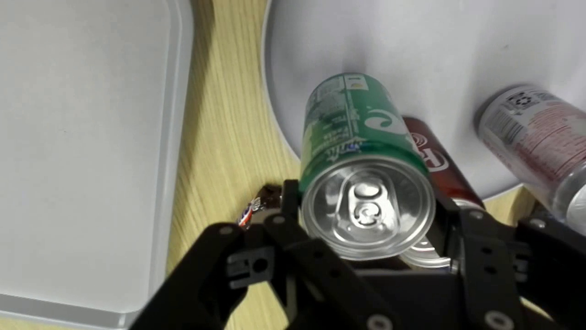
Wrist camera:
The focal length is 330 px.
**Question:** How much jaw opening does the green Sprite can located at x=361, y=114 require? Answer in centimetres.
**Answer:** Around 5.2 cm, I'd say.

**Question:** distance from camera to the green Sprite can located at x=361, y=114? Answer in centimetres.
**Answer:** That's 15.8 cm.

